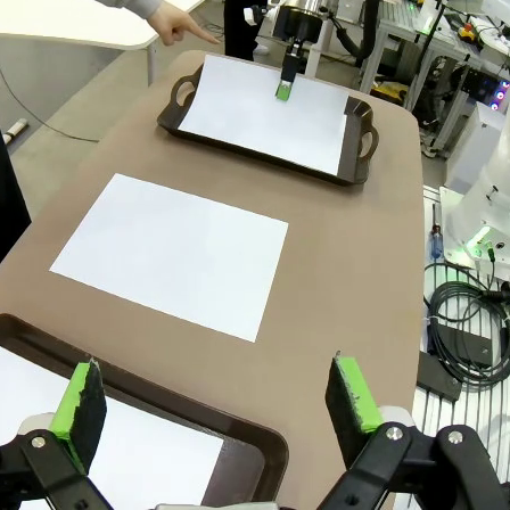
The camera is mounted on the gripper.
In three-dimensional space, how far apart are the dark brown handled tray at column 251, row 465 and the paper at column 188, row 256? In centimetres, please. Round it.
29 centimetres
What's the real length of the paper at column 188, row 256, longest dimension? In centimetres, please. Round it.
close to 29 centimetres
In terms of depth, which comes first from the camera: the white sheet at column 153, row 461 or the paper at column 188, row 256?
Should be the white sheet.
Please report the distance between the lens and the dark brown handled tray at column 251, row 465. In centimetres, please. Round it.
Estimated at 41 centimetres.
